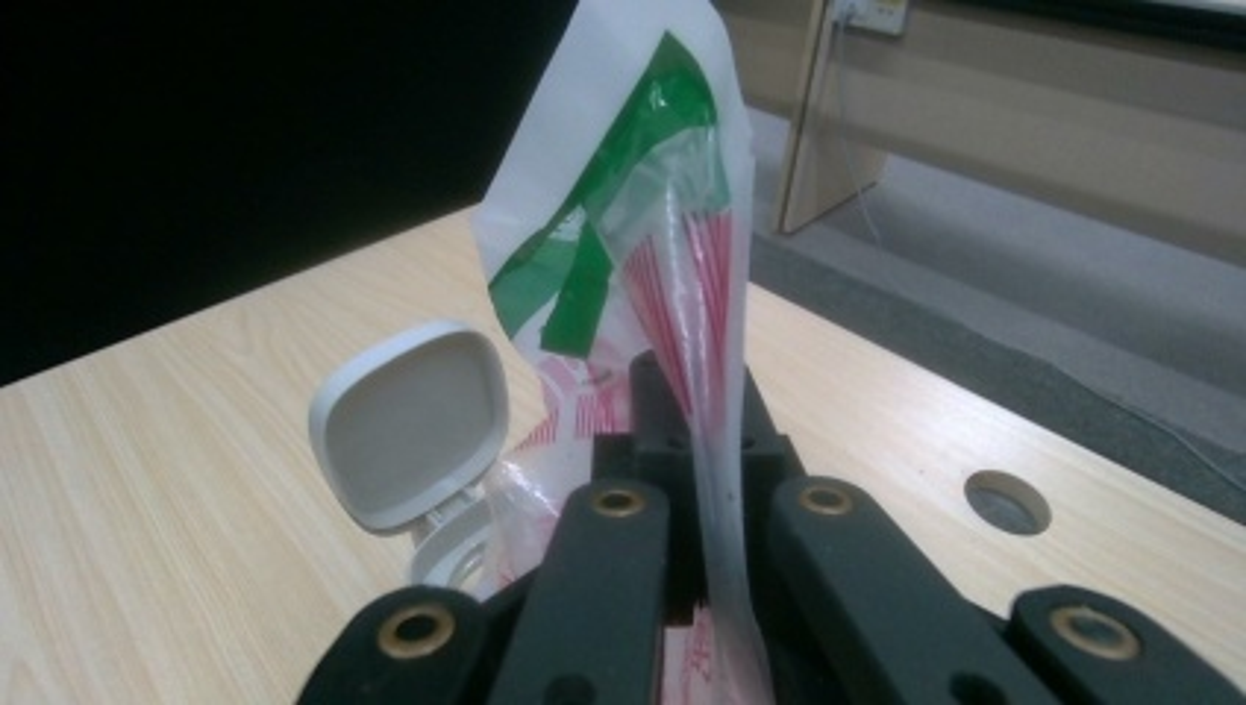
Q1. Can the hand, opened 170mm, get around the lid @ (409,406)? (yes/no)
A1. Yes

